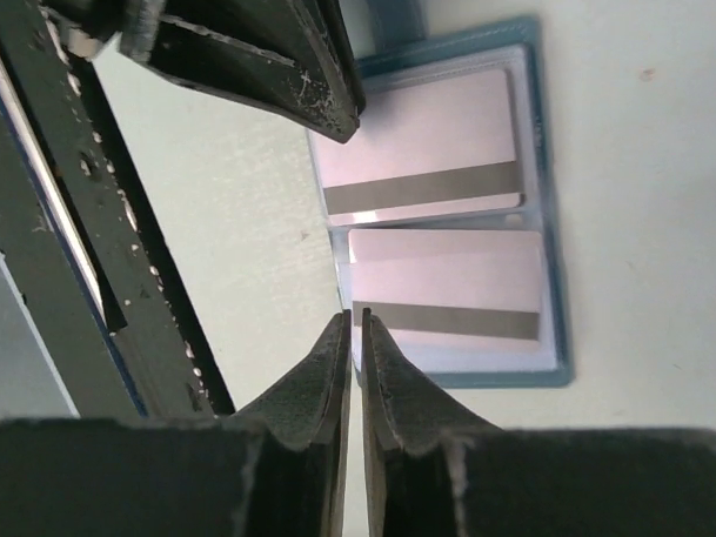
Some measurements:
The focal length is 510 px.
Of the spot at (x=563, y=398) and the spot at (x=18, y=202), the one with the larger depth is the spot at (x=18, y=202).
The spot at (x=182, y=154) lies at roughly 27 centimetres from the camera.
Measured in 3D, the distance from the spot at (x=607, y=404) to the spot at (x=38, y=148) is 34 centimetres.
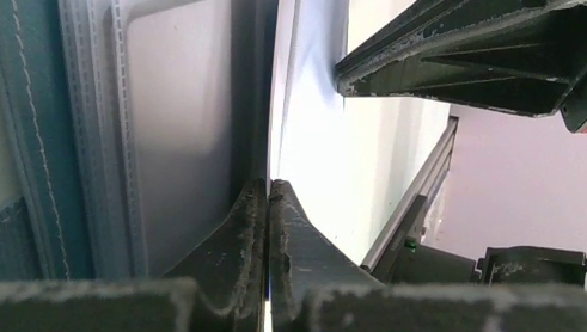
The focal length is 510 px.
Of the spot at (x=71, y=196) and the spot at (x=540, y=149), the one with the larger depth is the spot at (x=540, y=149).
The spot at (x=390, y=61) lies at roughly 18 centimetres from the camera.
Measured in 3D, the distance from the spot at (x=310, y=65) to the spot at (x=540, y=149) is 58 centimetres.
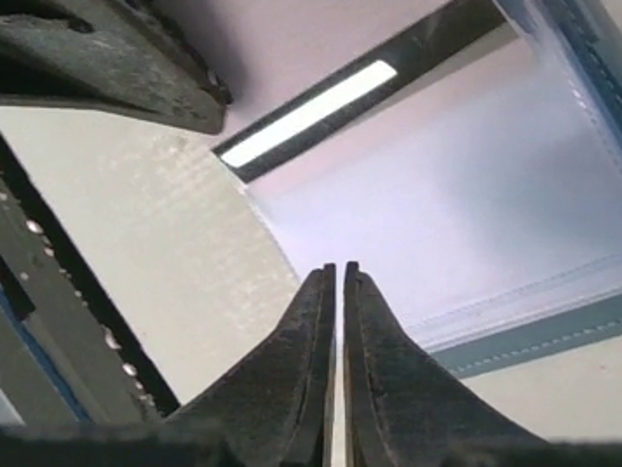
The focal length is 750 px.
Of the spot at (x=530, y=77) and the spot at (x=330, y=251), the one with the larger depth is the spot at (x=330, y=251).
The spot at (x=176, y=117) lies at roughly 17 centimetres from the camera.
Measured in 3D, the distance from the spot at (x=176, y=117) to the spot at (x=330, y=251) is 5 centimetres.
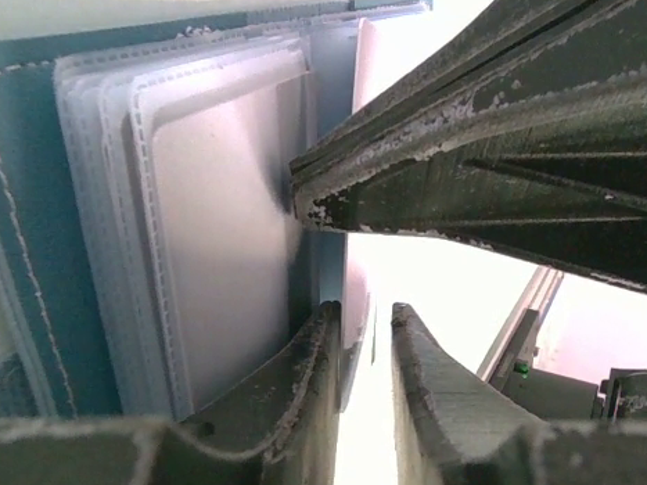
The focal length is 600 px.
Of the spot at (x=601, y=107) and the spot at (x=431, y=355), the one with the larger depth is the spot at (x=431, y=355).
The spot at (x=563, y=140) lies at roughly 9 centimetres from the camera.
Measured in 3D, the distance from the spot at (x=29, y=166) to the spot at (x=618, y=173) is 9 centimetres.
